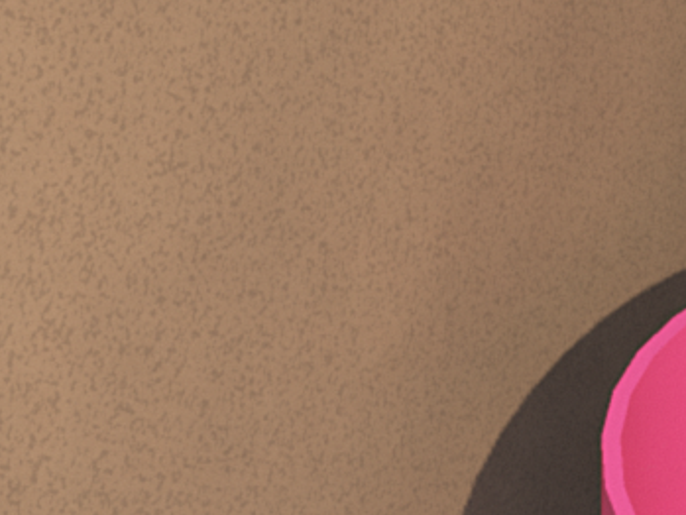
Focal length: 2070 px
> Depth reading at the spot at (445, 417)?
36.8 cm
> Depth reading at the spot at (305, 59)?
30.0 cm
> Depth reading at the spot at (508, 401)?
38.8 cm
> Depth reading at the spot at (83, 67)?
25.8 cm
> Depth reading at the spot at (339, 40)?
30.6 cm
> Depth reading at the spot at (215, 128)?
28.5 cm
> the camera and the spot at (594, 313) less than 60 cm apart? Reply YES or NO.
YES
